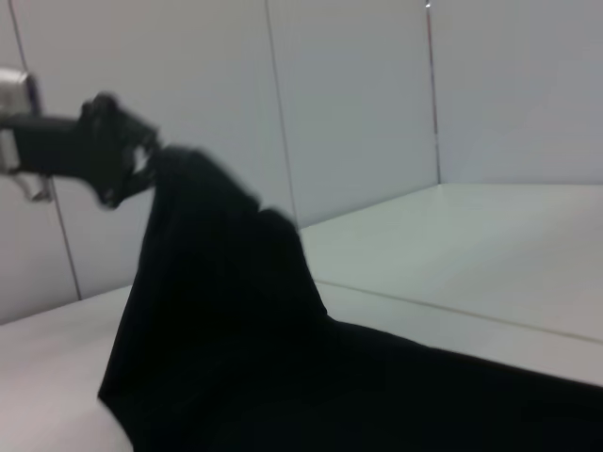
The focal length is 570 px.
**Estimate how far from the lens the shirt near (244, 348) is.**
I'd estimate 49.9 cm.

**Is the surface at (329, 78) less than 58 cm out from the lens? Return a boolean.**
False

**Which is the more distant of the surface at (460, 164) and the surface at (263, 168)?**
The surface at (460, 164), it's more distant.

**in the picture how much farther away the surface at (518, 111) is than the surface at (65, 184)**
Roughly 32.5 cm farther from the camera.

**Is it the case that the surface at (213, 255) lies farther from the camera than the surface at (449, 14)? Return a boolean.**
False

